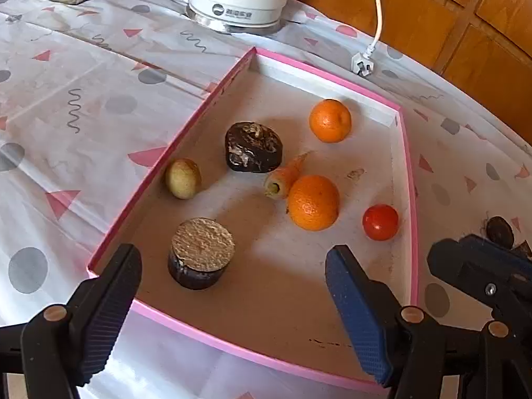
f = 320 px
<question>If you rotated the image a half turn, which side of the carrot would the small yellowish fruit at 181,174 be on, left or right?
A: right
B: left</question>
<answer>A</answer>
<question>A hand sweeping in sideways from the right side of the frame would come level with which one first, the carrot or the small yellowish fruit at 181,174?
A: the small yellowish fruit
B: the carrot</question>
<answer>B</answer>
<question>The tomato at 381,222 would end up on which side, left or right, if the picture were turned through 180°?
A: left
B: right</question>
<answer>A</answer>
